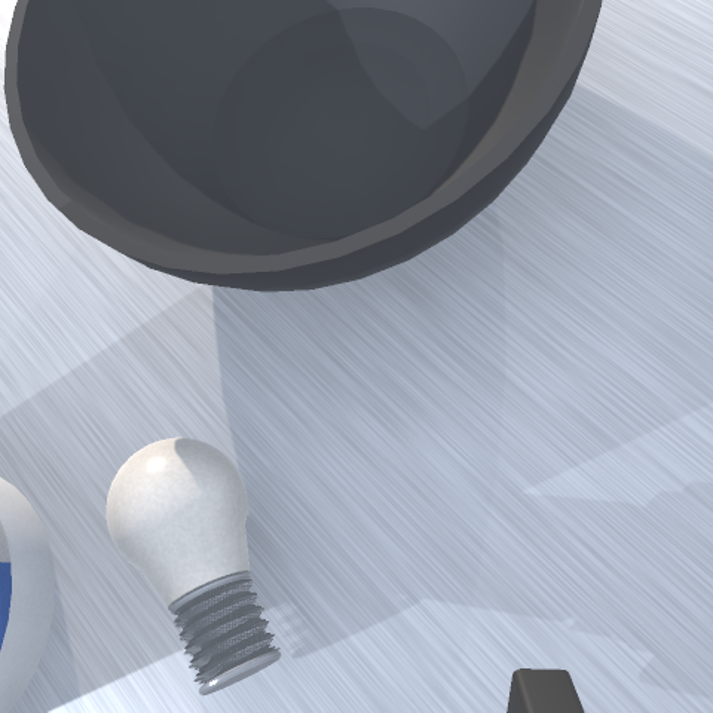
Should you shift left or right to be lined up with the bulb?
left
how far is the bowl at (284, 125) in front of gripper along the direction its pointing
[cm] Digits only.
10
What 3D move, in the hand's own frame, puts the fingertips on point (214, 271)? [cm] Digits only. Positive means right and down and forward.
[+0, -6, +3]
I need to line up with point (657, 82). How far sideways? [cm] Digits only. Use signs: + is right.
+9
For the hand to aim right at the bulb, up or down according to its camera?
up
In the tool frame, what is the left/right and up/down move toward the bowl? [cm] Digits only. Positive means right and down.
[+0, -8]
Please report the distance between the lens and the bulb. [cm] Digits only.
14
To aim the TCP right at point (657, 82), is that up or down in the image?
up
